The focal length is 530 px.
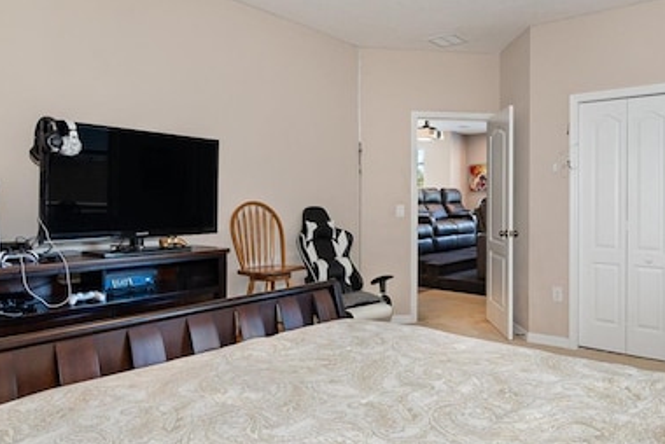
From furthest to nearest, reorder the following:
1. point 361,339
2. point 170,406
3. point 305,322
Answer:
1. point 305,322
2. point 361,339
3. point 170,406

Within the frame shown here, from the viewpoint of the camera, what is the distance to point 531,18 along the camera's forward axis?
414cm

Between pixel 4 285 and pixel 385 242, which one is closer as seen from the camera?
pixel 4 285

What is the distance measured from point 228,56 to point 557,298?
329 cm

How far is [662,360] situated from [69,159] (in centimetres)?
421

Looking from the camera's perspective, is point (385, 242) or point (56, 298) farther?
point (385, 242)

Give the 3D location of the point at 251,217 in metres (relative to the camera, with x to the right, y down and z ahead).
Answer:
(-0.61, -0.04, 4.25)

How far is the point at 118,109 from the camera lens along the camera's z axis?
3.48 m

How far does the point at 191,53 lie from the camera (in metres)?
3.84

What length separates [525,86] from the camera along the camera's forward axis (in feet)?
14.7

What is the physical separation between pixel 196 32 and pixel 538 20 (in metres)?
2.69

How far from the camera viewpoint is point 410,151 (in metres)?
5.15

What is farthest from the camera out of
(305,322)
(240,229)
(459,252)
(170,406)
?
(459,252)

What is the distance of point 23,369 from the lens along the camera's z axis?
162 centimetres

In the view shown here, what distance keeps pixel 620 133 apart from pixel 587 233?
2.76 ft

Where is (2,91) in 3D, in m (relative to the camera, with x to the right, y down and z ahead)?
(-1.71, -0.69, 3.03)

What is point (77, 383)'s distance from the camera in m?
1.60

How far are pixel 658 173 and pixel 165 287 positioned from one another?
3581 millimetres

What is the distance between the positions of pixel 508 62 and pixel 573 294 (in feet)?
7.54

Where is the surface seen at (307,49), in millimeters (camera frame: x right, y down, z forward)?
(-198, -1515, 4670)

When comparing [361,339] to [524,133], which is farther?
[524,133]

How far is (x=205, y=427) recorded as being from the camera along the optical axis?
1.23 metres

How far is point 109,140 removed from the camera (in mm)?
3130
